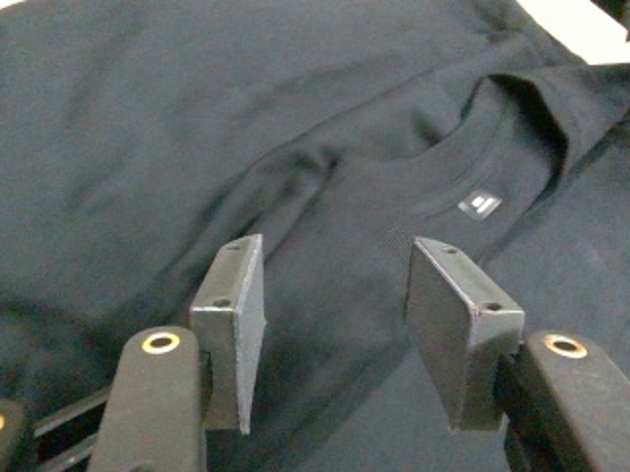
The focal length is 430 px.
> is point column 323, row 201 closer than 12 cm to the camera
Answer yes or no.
no
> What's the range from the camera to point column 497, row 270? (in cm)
21.7 cm
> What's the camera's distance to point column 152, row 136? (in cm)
18.7 cm
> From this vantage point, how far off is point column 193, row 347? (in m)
0.068 m
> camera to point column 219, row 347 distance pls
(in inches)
2.9 in
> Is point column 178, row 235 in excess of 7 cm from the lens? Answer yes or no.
yes
